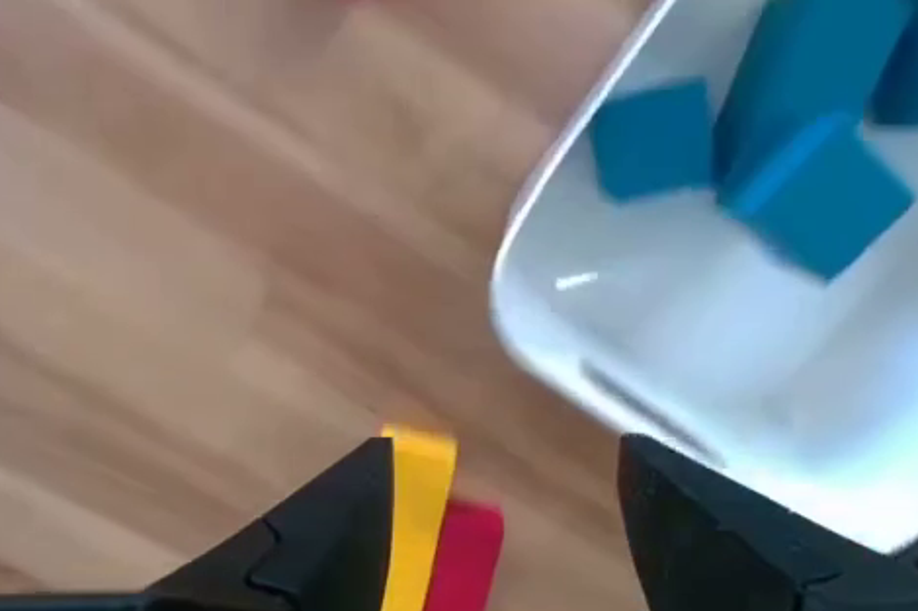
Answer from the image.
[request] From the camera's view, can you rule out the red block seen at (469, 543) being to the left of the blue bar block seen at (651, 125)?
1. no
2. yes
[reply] 1
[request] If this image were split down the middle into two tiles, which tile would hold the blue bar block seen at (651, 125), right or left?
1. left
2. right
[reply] 2
